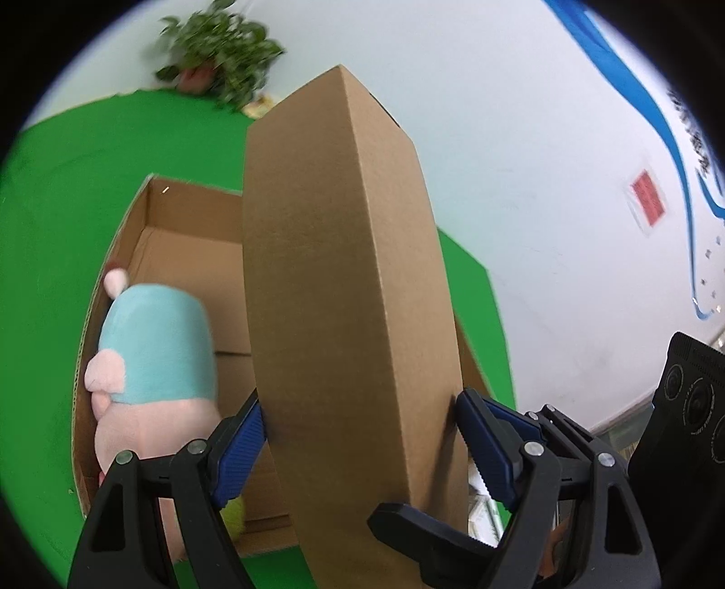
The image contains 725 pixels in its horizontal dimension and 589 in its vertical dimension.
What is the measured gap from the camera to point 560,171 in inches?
27.54

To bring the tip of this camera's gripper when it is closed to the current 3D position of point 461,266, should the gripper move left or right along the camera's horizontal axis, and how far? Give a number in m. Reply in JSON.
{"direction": "right", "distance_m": 0.309}

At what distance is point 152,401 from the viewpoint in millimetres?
118

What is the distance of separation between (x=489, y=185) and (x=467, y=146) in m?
0.16

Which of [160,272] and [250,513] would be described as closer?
[250,513]

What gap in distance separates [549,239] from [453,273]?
1.598 feet

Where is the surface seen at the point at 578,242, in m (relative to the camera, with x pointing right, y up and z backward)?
(0.835, 0.263, -0.828)

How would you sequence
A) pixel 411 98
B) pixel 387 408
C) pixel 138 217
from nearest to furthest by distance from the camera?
pixel 387 408, pixel 138 217, pixel 411 98

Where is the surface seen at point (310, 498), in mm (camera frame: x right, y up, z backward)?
(-22, -76, -92)

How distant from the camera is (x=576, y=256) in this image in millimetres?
862

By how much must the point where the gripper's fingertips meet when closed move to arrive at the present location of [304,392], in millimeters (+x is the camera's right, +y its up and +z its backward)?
(-20, 6, 38)

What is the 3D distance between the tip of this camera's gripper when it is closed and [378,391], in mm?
51

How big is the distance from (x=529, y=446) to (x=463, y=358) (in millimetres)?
350

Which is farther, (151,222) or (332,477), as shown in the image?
(151,222)

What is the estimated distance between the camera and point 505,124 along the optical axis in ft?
2.19

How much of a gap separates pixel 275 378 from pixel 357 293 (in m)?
0.05

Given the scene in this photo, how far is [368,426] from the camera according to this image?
0.08 metres

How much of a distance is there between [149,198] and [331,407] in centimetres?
33.0

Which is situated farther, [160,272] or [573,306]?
[573,306]

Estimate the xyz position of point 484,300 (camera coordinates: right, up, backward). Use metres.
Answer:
(0.361, 0.027, -0.786)

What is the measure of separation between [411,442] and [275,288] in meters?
0.07

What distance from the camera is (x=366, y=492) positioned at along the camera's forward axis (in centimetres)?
8.1

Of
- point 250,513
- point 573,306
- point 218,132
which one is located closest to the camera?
point 250,513

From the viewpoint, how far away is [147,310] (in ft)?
0.45

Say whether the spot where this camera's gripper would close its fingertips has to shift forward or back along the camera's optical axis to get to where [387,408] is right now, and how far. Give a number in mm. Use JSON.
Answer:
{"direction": "back", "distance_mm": 51}

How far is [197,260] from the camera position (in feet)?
0.97

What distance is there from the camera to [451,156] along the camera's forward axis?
0.79 metres
